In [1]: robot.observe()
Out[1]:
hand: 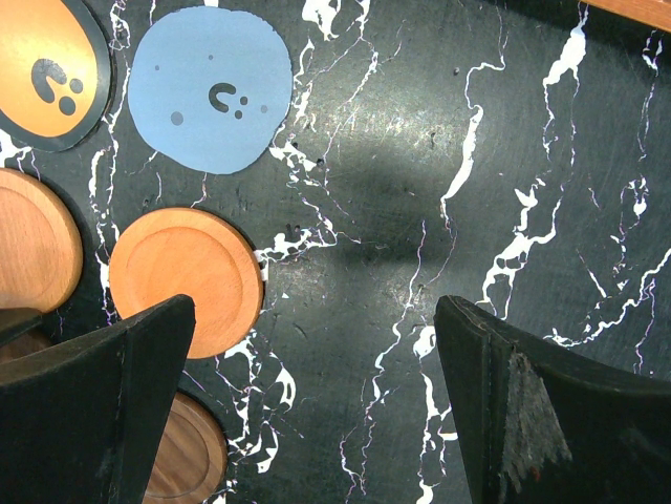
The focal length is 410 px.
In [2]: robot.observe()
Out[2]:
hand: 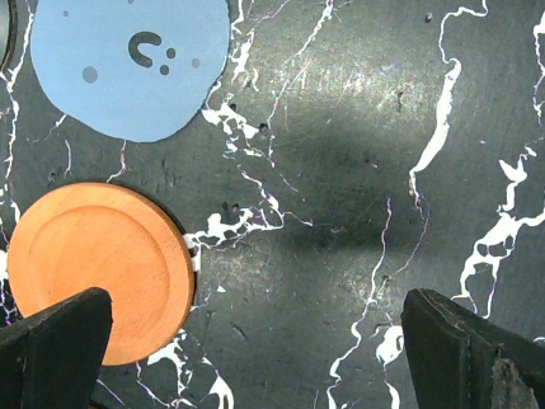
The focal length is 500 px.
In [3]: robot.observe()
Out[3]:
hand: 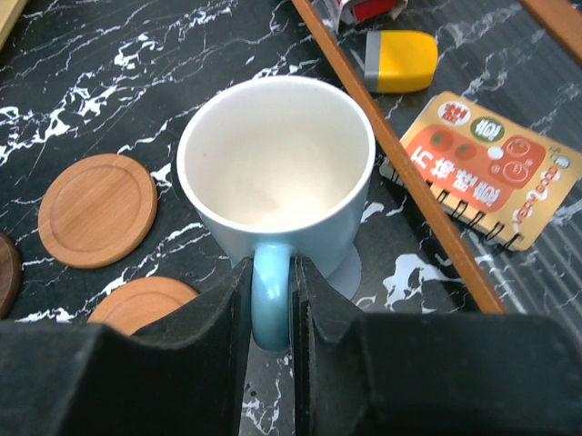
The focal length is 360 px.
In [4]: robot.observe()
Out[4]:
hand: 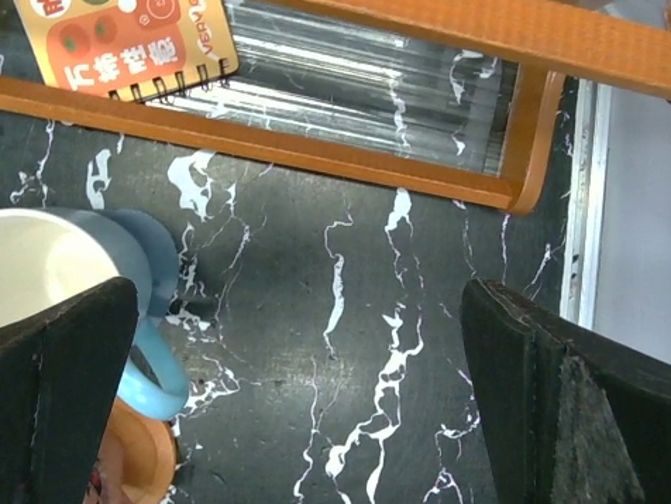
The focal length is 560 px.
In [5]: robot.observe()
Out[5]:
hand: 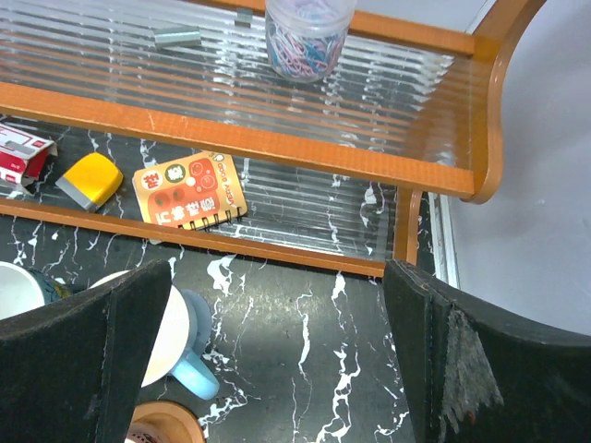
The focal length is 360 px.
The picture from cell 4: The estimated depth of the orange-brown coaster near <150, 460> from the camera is 331 millimetres.
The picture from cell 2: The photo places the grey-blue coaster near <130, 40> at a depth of 220 millimetres.
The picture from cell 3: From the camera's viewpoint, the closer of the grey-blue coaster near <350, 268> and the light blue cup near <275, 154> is the light blue cup.
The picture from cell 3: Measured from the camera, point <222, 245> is 161 millimetres away.
